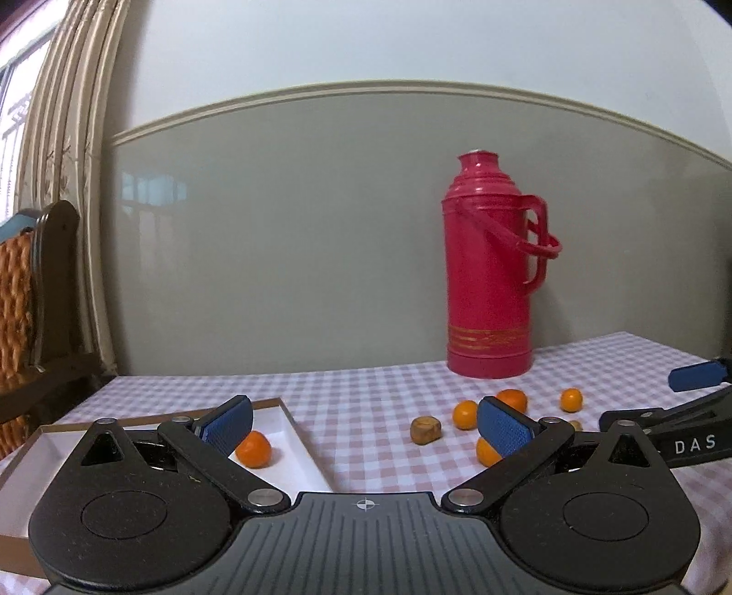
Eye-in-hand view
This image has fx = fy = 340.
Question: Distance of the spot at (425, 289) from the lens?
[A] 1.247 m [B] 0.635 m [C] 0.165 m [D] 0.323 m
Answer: B

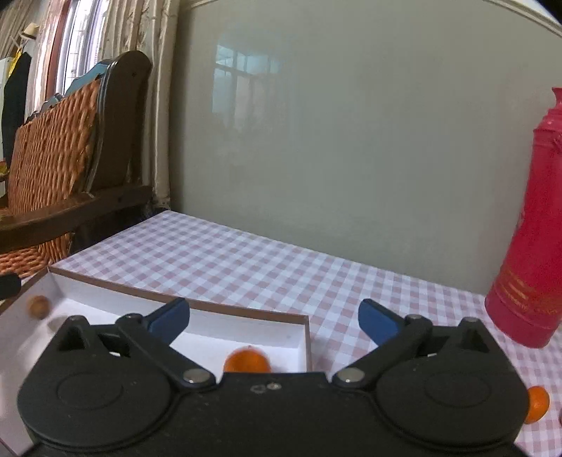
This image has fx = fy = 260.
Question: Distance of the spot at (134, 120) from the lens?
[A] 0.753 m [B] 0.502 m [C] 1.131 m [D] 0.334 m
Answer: B

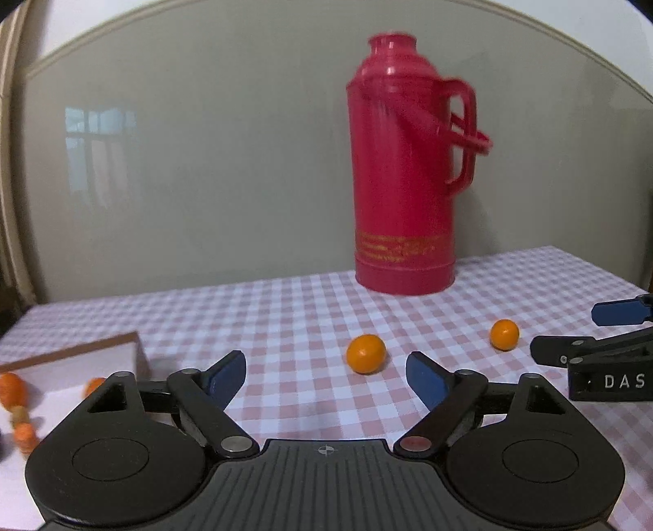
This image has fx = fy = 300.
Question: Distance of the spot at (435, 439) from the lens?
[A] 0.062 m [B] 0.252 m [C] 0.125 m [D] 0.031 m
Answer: A

